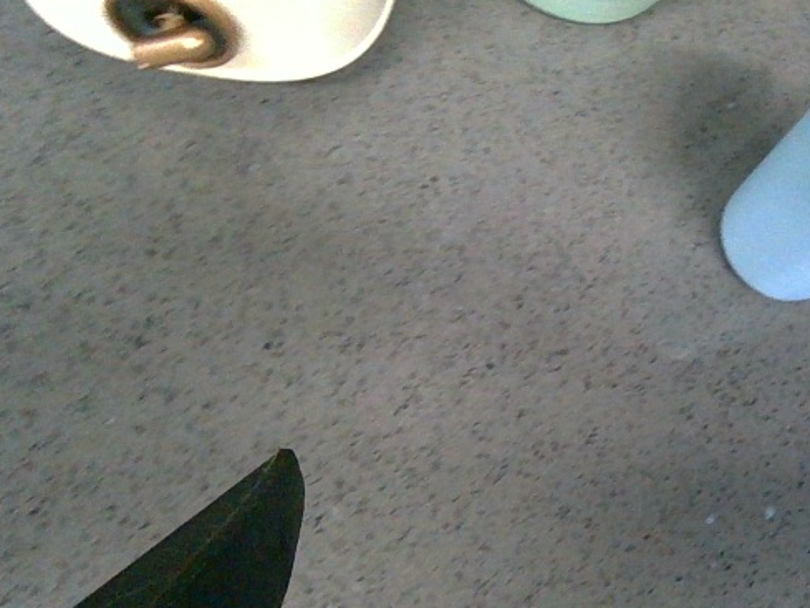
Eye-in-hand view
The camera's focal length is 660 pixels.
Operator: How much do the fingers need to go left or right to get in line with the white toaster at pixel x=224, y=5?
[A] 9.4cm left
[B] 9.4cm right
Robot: A
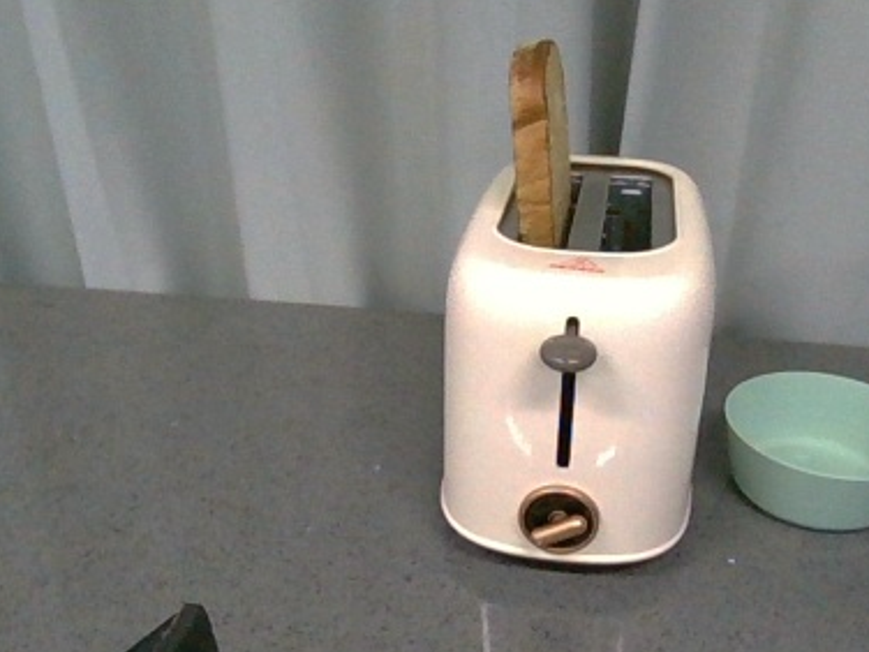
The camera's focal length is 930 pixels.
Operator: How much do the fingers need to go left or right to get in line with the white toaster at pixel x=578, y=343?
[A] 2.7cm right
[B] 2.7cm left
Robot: A
